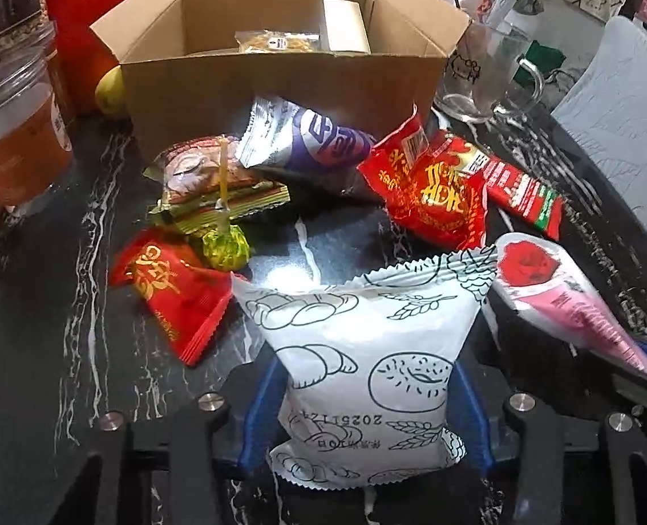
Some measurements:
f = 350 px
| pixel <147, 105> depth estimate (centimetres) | 20 |
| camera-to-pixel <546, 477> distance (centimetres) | 5 |
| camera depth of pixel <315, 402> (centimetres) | 10 |
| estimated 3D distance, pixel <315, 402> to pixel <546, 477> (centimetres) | 7 |
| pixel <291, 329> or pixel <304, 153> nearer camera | pixel <291, 329> |
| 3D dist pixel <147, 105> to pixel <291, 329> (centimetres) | 20 |
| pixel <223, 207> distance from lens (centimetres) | 18 |
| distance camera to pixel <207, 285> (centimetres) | 17 |
